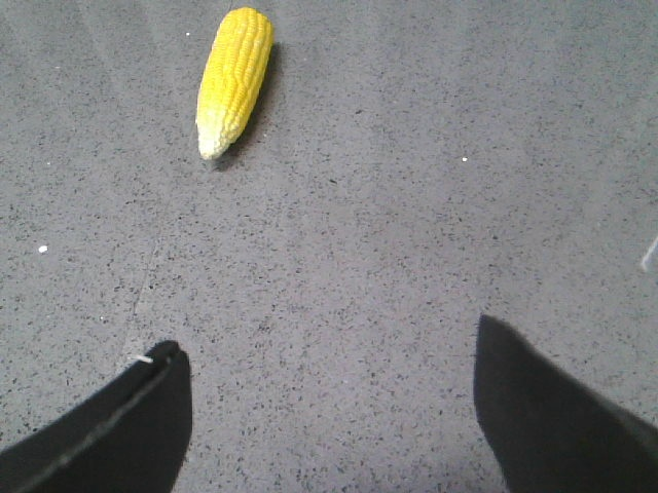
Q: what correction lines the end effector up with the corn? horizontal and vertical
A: left by 8.1 cm; up by 4.9 cm
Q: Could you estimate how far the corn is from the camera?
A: 41.7 cm
